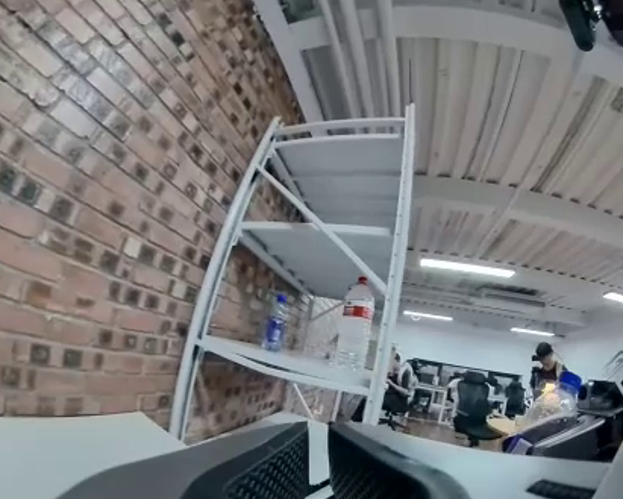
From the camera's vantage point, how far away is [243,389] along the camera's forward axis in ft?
3.082

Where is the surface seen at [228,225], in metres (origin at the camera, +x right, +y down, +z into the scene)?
(-0.291, -0.091, 0.798)

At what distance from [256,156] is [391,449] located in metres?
1.009

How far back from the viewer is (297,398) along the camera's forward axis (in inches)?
54.70

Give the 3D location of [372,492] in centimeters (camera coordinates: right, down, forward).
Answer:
(2.2, 8.9, 5.4)

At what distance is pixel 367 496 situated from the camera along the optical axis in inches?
2.15

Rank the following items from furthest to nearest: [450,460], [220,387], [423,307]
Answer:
[423,307]
[220,387]
[450,460]

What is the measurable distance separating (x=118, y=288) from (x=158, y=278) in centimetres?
12.3

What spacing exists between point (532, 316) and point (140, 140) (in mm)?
5877

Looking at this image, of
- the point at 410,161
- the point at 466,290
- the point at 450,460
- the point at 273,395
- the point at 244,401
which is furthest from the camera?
the point at 466,290

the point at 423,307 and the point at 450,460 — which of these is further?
the point at 423,307

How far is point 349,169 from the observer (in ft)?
3.415

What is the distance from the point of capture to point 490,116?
4.825 feet

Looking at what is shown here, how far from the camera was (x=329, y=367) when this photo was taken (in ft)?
1.988

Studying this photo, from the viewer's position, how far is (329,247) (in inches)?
32.66

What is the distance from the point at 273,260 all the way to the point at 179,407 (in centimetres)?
71.5

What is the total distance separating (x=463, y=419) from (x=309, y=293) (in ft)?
8.193

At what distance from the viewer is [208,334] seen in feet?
2.543

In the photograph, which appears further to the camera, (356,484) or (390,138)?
(390,138)

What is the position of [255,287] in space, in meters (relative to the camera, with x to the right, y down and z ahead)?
(-0.265, 0.172, 1.052)

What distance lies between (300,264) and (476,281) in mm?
4184

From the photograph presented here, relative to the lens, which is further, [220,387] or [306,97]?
[306,97]

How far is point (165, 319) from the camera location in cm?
61.4
